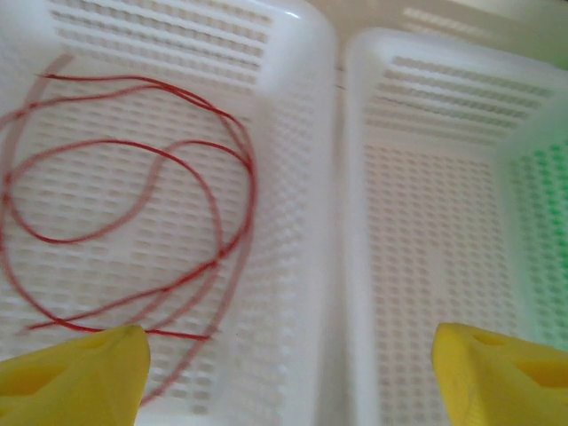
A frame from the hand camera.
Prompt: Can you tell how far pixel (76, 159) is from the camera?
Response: 0.279 m

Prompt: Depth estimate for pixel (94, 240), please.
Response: 0.266 m

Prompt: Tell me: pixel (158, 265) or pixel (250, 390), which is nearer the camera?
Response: pixel (250, 390)

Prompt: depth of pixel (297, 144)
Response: 0.252 m

